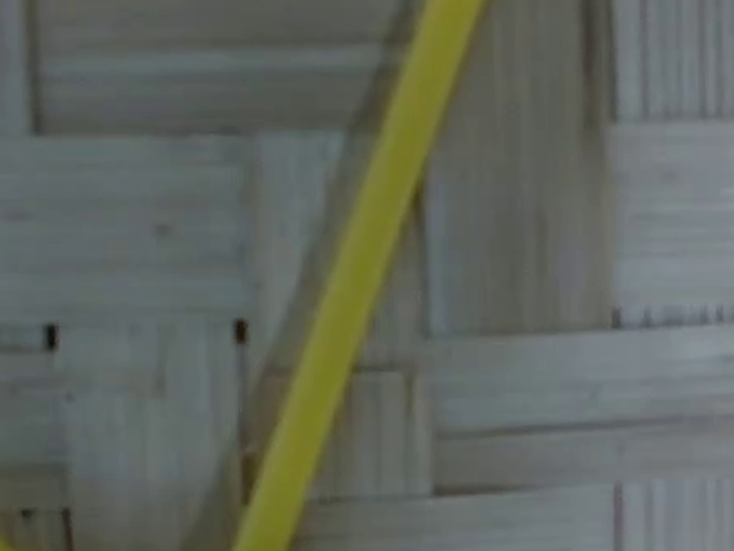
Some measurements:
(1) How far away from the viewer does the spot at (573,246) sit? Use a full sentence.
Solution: The distance between the lens and the spot at (573,246) is 13.3 centimetres.
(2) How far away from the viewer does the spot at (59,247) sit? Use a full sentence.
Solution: The distance between the lens and the spot at (59,247) is 12.6 centimetres.
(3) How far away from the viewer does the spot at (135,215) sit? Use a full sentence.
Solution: The distance between the lens and the spot at (135,215) is 12.7 centimetres.
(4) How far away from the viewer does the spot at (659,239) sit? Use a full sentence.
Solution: The distance between the lens and the spot at (659,239) is 13.4 centimetres.
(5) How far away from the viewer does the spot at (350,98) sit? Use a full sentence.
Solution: The distance between the lens and the spot at (350,98) is 12.8 centimetres.
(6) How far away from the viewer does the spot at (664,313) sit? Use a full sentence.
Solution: The distance between the lens and the spot at (664,313) is 13.4 centimetres.
